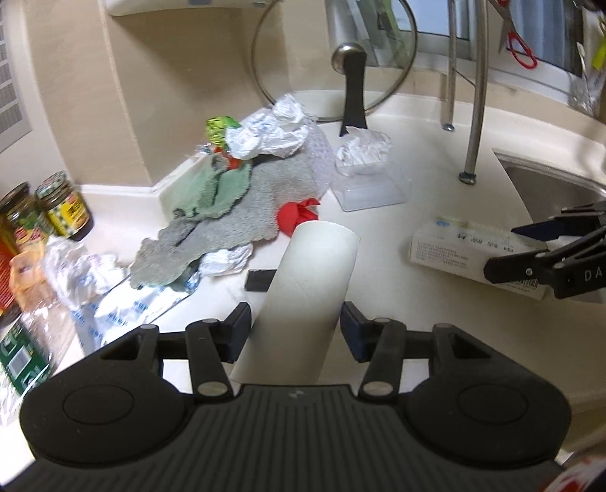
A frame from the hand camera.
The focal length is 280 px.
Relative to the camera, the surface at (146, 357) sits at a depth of 7.2 cm.
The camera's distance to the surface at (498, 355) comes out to 6.5 cm.
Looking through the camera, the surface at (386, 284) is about 23.1 cm away.
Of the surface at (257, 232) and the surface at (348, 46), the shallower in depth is the surface at (257, 232).
